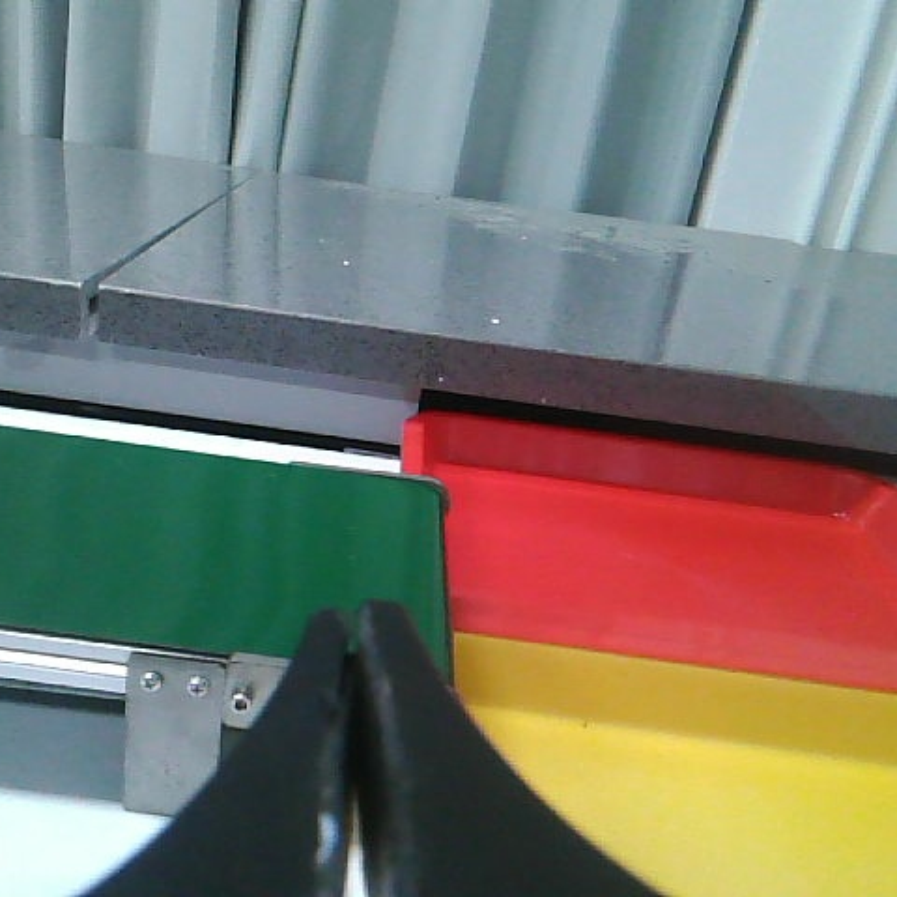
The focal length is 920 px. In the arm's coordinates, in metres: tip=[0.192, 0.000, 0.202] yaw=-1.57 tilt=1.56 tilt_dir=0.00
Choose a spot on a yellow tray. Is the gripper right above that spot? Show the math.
Yellow tray: pixel (726, 783)
Spot straight below the gripper: below the picture
Gap right in the picture ~ 0.161 m
Gap up in the picture ~ 0.203 m
Picture right, in the arm's axes = (cos(yaw), sin(yaw)) = (cos(-1.57), sin(-1.57)) = (0.001, -1.000)
Picture up, in the arm's axes = (-sin(yaw), cos(yaw)) = (1.000, 0.001)
Move = gap right * picture right + gap up * picture up = 0.161 * (0.001, -1.000) + 0.203 * (1.000, 0.001) = (0.203, -0.161) m
Target = tip + move = (0.192, 0.000) + (0.203, -0.161) = (0.395, -0.161) m
Distance to move = sqrt(0.203**2 + (-0.161)**2) = 0.259 m
Lined up (within 0.02 m)? 0.259 >= 0.02, so no
